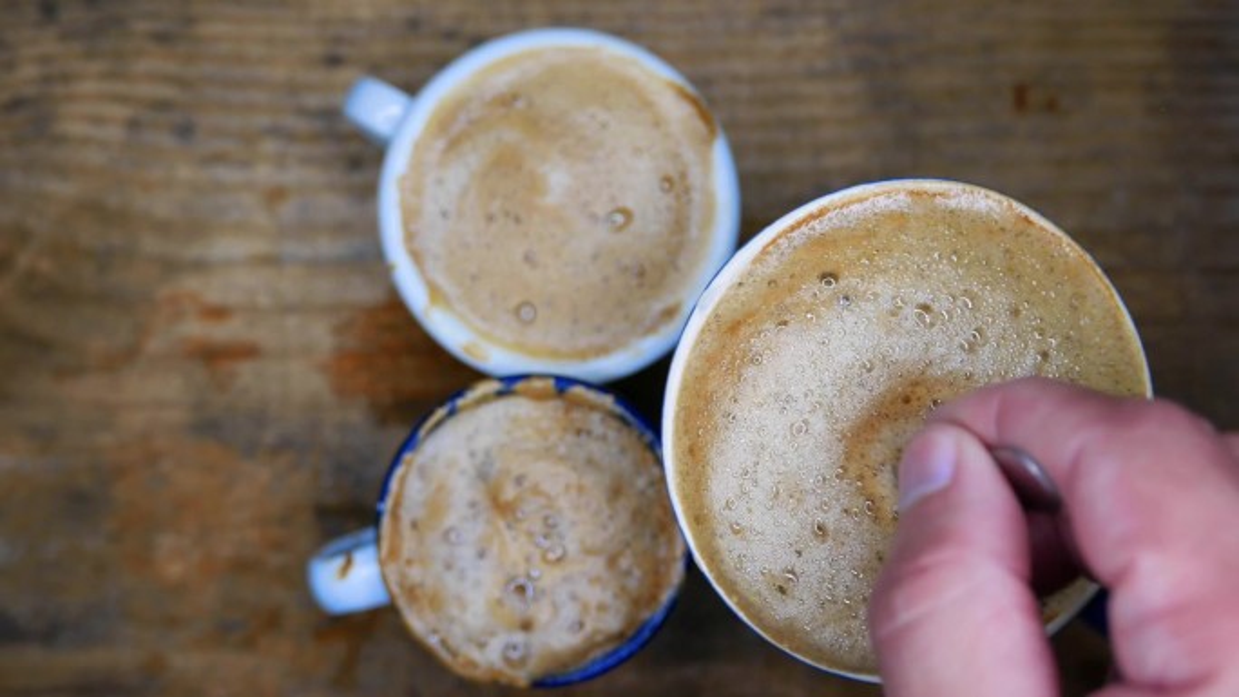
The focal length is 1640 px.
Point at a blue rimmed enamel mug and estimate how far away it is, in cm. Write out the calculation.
Location: (361, 549)
Endpoints: (307, 567), (658, 458)
Span in the image = √((658 − 307)² + (567 − 458)²) = 368 px
Physical span ≈ 7.9 cm
Depth = focal length × physical span / span in the image = 1640 × 7.9 / 368 = 35.2 cm
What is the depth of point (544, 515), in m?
0.362
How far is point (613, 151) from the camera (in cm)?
36.9
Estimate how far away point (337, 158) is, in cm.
39.6
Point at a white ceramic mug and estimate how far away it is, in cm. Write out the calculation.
Location: (729, 281)
Endpoints: (772, 643), (870, 183)
Span in the image = √((870 − 772)² + (643 − 183)²) = 470 px
Physical span ≈ 8.5 cm
Depth = focal length × physical span / span in the image = 1640 × 8.5 / 470 = 29.7 cm
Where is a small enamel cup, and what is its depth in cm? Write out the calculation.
Location: (410, 283)
Endpoints: (355, 84), (681, 326)
Span in the image = √((681 − 355)² + (326 − 84)²) = 406 px
Physical span ≈ 9.0 cm
Depth = focal length × physical span / span in the image = 1640 × 9.0 / 406 = 36.4 cm
